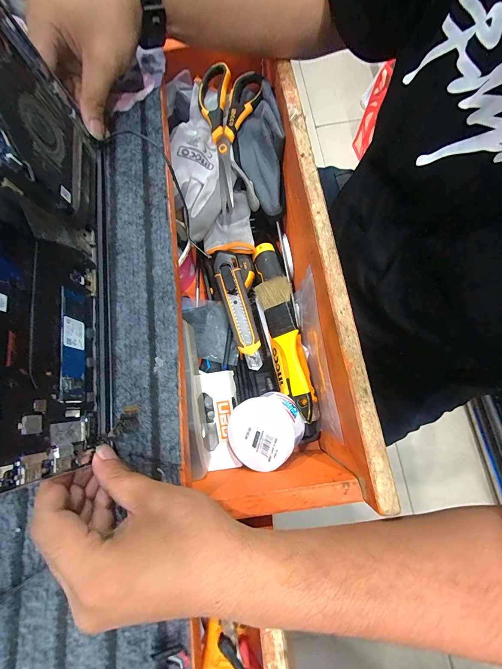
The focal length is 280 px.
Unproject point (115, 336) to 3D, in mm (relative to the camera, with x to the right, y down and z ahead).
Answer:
(-122, 2, 251)

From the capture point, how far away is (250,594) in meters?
0.16

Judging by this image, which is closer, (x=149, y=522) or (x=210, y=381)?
(x=149, y=522)

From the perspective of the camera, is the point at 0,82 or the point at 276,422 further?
the point at 276,422

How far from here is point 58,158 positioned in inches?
8.81

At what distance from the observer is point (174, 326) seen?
0.25m

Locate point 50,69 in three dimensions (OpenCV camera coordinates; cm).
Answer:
(-17.3, -22.8, 24.0)

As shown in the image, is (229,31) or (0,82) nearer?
(0,82)

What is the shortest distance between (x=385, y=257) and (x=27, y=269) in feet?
0.99

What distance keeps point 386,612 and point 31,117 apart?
0.40 metres

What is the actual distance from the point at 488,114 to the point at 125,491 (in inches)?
13.25

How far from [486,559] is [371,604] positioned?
87 mm

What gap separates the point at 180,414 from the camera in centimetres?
23.4

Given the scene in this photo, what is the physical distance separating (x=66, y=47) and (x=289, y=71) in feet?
0.76

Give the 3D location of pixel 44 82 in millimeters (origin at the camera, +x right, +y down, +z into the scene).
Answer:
(-167, -205, 225)

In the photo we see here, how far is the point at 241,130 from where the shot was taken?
1.256 feet

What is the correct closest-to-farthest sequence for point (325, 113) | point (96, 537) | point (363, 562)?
point (96, 537), point (363, 562), point (325, 113)

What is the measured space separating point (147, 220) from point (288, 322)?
194 mm

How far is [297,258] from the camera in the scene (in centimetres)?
37.2

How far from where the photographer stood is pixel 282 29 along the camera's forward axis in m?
0.30

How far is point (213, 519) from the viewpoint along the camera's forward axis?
6.90 inches

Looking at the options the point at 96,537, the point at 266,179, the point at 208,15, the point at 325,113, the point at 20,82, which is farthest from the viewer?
the point at 325,113

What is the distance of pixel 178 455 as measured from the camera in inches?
8.83
